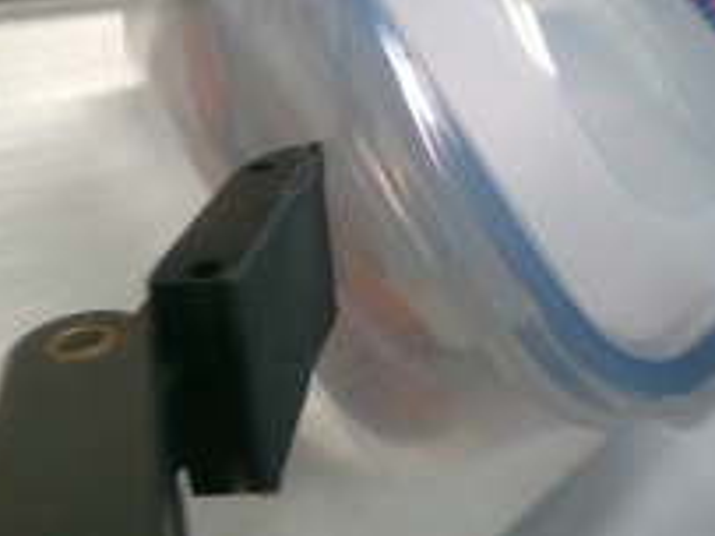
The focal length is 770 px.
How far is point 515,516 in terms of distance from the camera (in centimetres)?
37.6

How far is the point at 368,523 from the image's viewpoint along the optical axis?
340 millimetres

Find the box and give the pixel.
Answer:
[561,65]

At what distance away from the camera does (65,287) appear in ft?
1.193

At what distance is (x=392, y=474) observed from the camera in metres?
0.359

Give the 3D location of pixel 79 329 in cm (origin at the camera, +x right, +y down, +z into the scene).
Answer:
(-2.8, 0.6, 8.4)

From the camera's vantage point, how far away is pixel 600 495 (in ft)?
1.317

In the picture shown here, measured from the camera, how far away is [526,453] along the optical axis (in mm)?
397

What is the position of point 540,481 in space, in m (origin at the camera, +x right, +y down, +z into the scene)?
(0.095, 0.110, 0.391)

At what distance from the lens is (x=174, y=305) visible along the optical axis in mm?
83

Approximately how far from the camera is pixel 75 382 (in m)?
0.076
